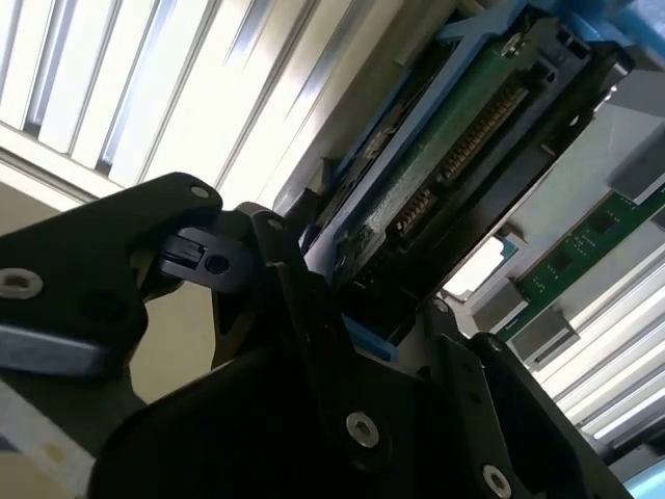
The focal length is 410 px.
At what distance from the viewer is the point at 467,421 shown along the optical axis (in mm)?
78

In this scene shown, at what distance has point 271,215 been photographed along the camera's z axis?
0.404 ft

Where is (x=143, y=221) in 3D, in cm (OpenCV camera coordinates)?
(-4.0, -0.5, 8.8)

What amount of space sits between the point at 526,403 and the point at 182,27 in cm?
21.5

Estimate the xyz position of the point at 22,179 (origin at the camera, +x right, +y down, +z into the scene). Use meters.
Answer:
(-0.187, -0.041, 0.247)

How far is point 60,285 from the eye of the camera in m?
0.07

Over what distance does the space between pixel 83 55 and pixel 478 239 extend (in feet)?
0.72

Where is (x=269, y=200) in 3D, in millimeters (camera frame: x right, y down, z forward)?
(-36, -28, 245)

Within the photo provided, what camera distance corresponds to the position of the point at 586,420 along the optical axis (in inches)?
12.89

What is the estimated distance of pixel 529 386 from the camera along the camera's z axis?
4.01 inches

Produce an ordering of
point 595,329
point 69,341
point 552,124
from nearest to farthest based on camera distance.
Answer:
1. point 69,341
2. point 552,124
3. point 595,329

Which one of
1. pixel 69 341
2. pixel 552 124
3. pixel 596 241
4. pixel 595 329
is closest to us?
pixel 69 341

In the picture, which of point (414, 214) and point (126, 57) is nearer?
point (414, 214)

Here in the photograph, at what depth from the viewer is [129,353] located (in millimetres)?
65

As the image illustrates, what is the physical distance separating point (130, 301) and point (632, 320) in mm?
317

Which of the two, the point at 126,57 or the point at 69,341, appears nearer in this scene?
the point at 69,341

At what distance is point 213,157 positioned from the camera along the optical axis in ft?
0.77

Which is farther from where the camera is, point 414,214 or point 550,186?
point 550,186

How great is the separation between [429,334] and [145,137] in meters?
0.20

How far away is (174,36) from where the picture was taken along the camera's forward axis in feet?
0.67

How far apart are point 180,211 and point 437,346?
72mm

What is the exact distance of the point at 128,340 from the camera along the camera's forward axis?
6.5cm

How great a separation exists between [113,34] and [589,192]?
265 millimetres
